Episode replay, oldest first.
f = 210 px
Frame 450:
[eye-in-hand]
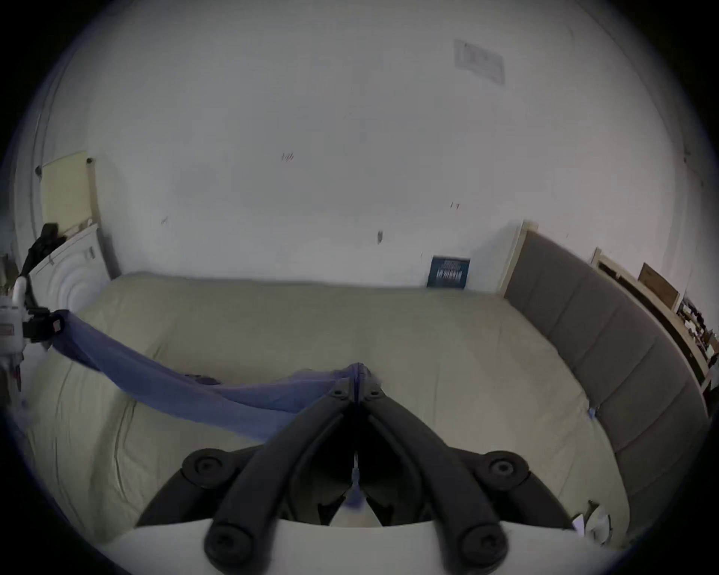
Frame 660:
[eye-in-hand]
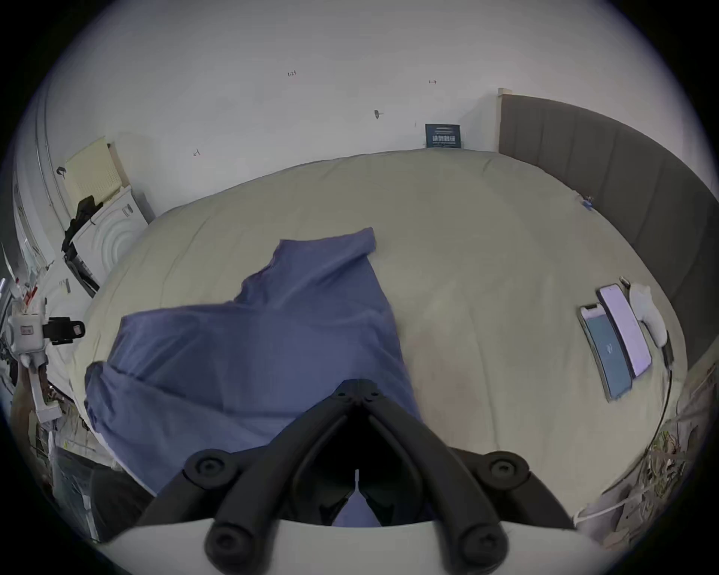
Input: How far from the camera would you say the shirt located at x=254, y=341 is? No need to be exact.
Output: 225 mm
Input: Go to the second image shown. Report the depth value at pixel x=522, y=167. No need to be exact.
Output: 504 mm
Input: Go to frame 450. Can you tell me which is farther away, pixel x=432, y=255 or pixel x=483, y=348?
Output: pixel x=432, y=255
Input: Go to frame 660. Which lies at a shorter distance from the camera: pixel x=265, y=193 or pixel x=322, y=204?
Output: pixel x=322, y=204
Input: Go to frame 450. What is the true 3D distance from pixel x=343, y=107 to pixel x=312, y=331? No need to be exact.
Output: 699 mm
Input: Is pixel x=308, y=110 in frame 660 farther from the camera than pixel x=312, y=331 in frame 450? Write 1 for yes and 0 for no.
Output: 1
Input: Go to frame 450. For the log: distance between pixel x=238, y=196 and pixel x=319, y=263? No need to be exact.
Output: 412 mm
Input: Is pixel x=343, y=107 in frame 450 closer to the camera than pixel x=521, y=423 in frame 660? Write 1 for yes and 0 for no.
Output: 0
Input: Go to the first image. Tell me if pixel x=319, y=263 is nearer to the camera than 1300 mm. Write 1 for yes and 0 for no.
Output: 1
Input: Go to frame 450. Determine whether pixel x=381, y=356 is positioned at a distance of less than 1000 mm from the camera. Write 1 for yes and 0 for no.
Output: 1
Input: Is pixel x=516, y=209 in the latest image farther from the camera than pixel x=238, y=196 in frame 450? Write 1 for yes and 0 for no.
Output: 0
